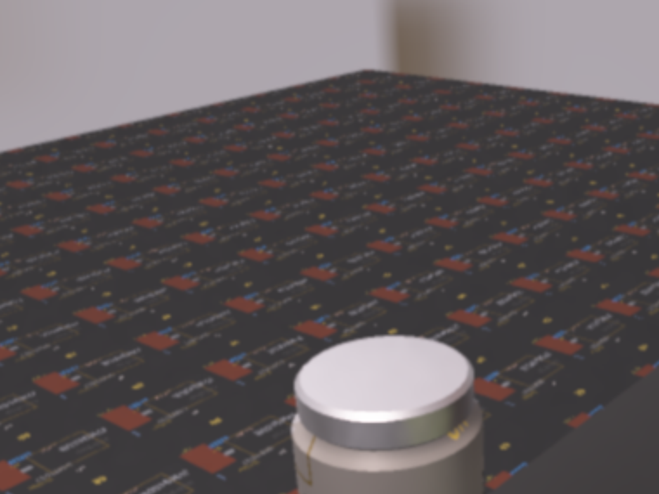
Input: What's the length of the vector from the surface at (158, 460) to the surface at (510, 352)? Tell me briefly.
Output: Taking depth into account, the surface at (158, 460) and the surface at (510, 352) are 0.9 m apart.
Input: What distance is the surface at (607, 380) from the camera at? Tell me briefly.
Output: The surface at (607, 380) appears at a camera distance of 2.3 m.
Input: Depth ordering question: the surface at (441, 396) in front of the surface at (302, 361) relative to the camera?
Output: Yes.
